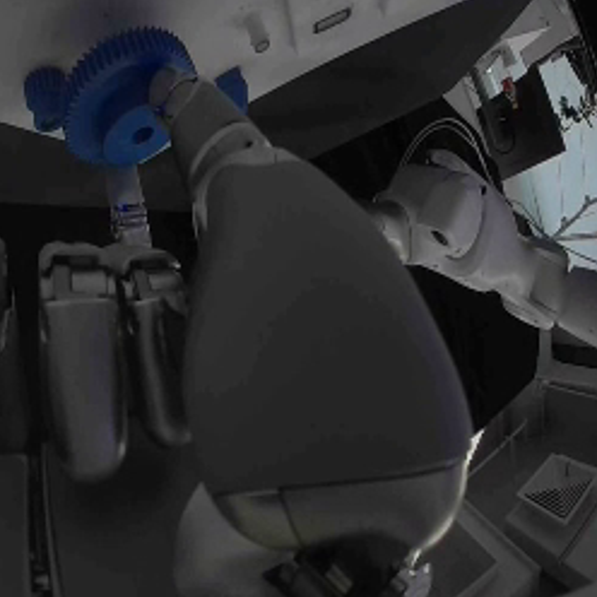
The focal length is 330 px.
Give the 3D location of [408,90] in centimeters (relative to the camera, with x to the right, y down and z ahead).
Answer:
(17.6, -23.4, 43.5)

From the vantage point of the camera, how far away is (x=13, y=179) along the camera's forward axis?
0.169 metres

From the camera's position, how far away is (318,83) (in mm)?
279

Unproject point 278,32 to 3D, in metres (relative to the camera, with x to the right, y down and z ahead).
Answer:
(-0.006, -0.127, 0.167)

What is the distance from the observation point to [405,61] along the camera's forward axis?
1.038ft

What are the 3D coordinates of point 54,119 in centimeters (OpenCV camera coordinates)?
(-10.9, -6.3, 10.6)

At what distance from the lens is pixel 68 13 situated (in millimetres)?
79

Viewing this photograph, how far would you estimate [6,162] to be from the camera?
0.145 meters

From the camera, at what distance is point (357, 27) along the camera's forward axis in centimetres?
19.3

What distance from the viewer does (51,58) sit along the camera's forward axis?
3.71 inches

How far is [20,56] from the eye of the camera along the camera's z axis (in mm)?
82

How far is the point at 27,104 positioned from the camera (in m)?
0.097
